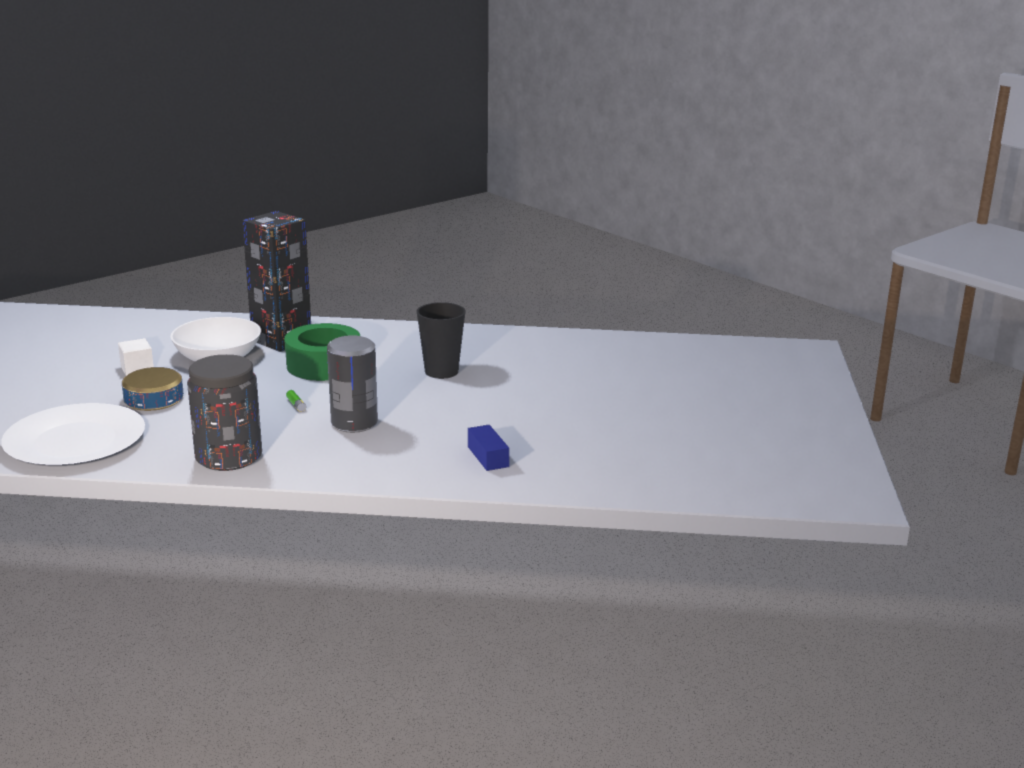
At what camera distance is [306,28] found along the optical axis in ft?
14.455

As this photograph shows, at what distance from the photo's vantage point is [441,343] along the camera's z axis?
188.4cm

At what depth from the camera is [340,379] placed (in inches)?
67.33

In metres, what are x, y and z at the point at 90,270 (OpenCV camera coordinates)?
(-1.394, -0.375, 4.163)

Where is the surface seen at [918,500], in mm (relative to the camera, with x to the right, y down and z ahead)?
(938, 269, 2904)

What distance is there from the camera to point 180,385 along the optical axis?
5.970ft

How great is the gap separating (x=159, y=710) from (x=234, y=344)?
0.679 m

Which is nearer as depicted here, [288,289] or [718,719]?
[288,289]

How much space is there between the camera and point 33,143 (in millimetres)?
3903

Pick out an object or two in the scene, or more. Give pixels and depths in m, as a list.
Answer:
- block [488, 447]: 1.648 m
- cup [441, 338]: 1.880 m

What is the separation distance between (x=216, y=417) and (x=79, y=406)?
0.295 m

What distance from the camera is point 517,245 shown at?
4.572 metres

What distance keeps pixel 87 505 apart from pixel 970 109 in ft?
8.373

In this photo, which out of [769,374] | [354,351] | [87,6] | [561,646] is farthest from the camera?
[87,6]

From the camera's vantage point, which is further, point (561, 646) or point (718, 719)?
point (561, 646)

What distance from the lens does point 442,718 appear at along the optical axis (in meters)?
2.183

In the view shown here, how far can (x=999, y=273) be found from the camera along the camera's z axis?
296.3cm

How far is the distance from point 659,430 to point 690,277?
2.584m
